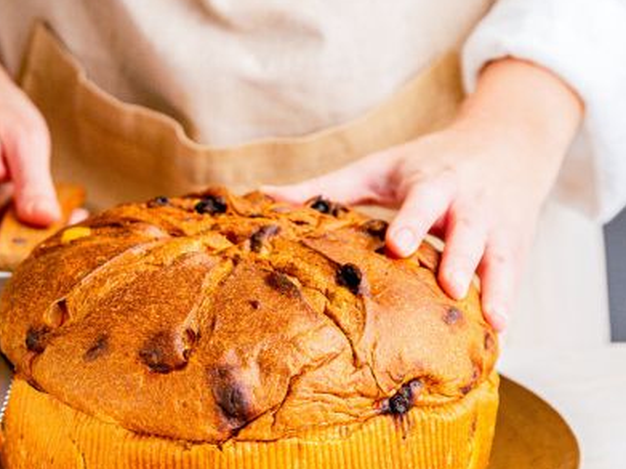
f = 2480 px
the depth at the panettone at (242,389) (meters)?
Estimated at 1.063 meters.
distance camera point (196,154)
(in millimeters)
1416 millimeters from the camera.
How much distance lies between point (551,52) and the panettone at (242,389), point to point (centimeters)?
My estimate is 36.7 centimeters.
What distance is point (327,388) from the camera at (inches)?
42.2 inches from the camera.
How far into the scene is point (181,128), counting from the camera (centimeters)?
Estimated at 142.6 centimeters.
